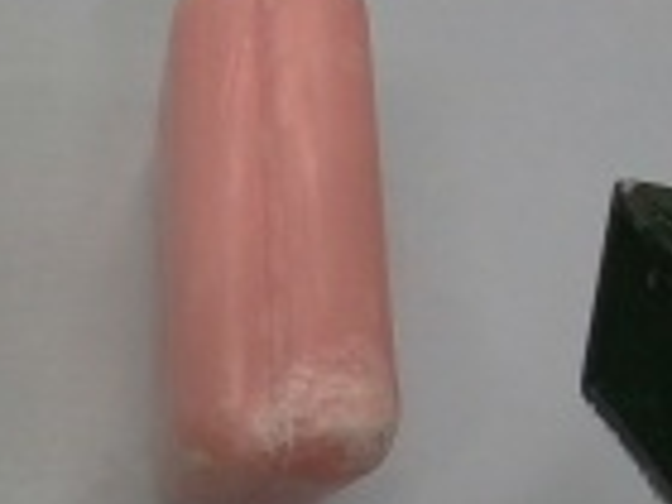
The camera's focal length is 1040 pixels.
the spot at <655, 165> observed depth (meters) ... 0.21
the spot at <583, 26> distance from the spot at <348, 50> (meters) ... 0.09
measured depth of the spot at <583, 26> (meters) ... 0.22
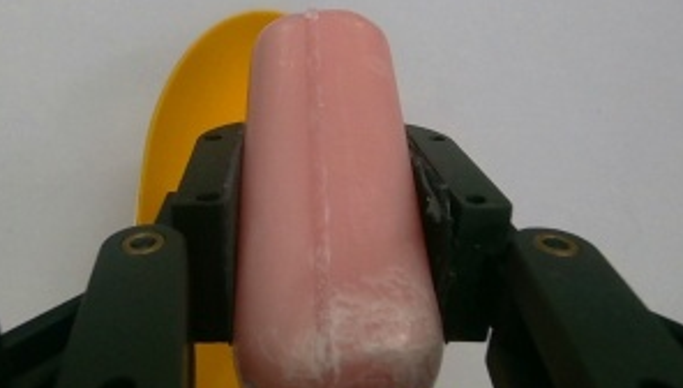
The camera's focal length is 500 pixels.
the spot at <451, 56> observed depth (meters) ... 0.22
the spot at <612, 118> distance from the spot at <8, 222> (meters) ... 0.24
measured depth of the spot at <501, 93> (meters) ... 0.21
